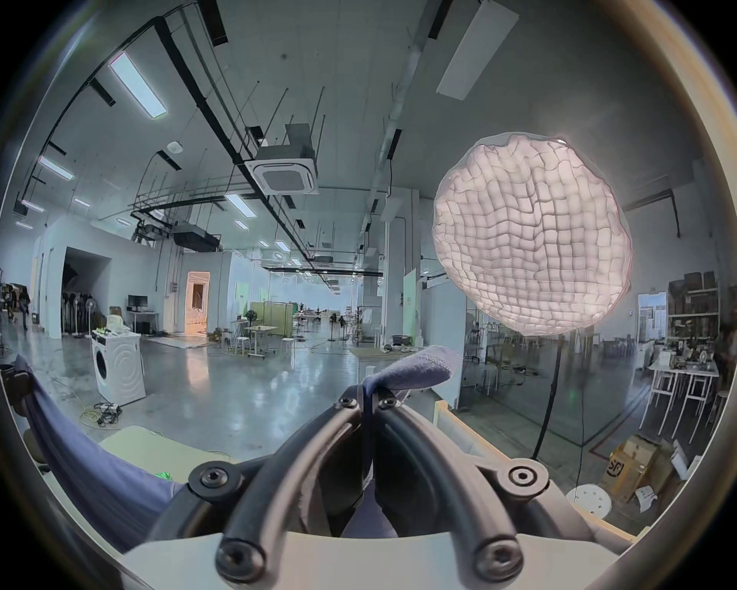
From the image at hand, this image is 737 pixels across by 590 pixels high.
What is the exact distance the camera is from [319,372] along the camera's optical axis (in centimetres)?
448.7

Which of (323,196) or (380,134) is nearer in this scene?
(380,134)

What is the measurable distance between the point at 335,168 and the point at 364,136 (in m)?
1.381

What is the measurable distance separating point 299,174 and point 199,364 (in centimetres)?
430.1

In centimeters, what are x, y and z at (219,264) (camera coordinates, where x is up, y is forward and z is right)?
(100.0, 603.1, -489.5)

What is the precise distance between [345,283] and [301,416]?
5308 millimetres

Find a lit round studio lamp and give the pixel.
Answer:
(530,241)

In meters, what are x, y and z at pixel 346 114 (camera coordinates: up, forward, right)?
(3.533, 3.289, -0.445)

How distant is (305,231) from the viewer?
7.324 metres

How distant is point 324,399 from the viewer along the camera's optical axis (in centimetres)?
318.3

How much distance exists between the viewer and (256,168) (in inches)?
98.58

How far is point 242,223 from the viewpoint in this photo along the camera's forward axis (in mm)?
6215

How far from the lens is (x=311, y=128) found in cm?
365.4

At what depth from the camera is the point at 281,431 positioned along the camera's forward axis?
2094 millimetres

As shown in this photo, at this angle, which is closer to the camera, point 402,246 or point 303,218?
point 402,246

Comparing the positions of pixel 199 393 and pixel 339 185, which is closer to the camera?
pixel 199 393

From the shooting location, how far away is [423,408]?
2995 mm

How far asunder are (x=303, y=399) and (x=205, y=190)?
6197mm
